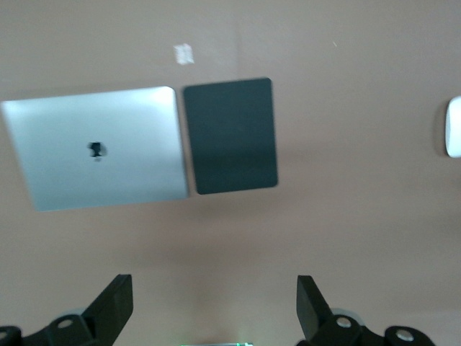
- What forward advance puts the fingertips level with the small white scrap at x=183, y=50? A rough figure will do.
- about 34 cm
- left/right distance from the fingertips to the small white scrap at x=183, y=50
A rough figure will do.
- 8 cm left
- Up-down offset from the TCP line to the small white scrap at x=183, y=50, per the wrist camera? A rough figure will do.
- 25 cm up
